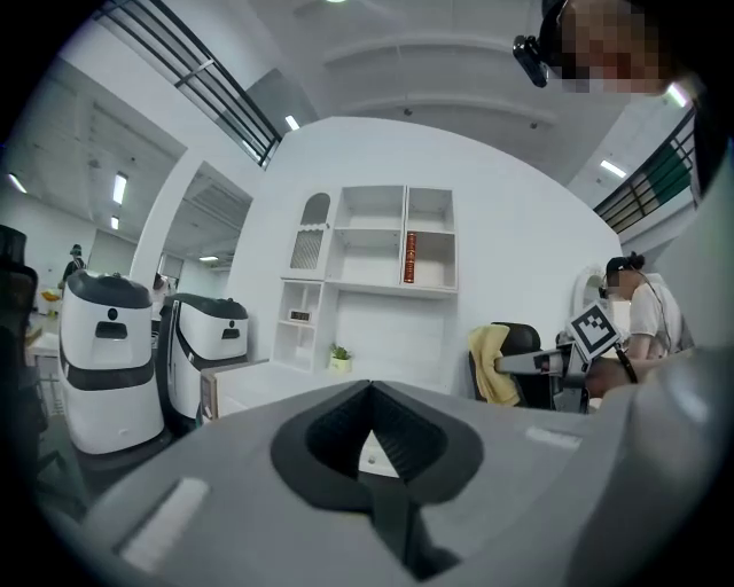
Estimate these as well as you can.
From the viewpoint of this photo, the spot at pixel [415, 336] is 1021 mm away.
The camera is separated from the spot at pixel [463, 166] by 1097 mm.
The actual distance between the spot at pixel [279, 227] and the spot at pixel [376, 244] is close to 985 mm.
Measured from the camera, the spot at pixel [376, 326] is 1077 mm away.
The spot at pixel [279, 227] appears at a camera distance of 1440 mm.
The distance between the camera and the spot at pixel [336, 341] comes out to 1109 mm.
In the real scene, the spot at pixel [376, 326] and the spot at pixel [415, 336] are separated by 249 mm, point to point.
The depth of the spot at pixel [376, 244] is 1107 mm.
